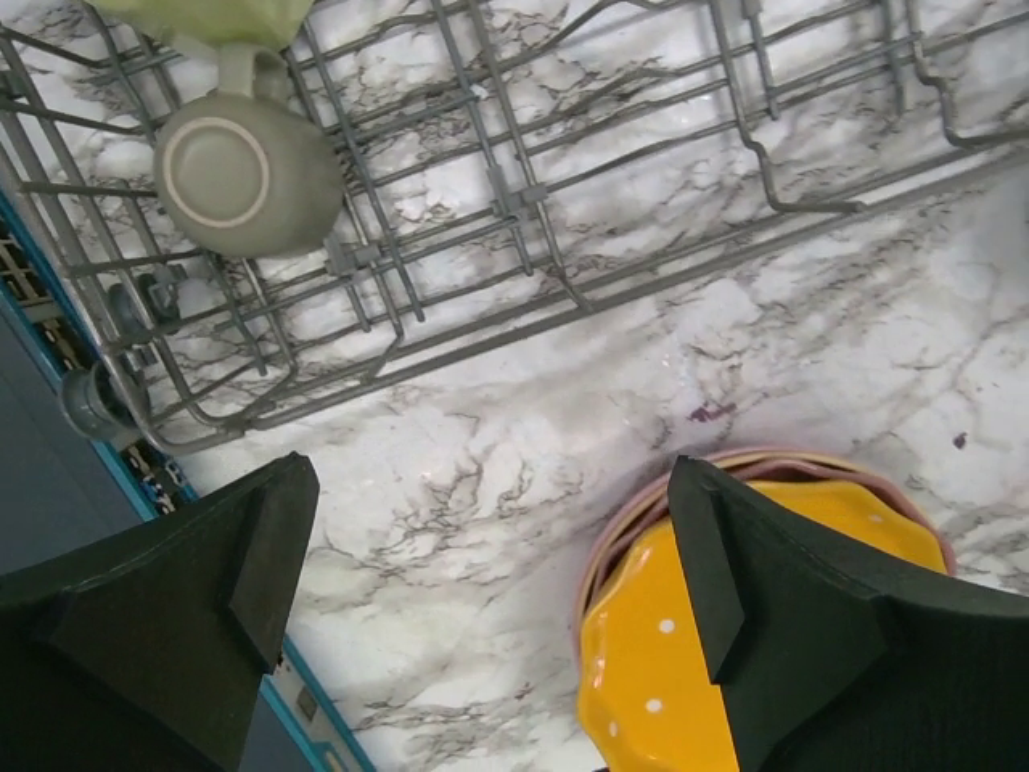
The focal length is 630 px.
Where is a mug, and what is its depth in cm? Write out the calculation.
Position in the image: (248, 176)
Edges: (164, 206), (311, 123)
Span in the image = sqrt((311 - 164)^2 + (206 - 123)^2) = 169 px
Physical span: about 6.8 cm
Distance = focal length * physical span / span in the image = 630 * 6.8 / 169 = 25.3 cm
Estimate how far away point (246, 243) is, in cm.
24.6
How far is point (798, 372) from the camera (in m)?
0.335
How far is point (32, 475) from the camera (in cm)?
28.5
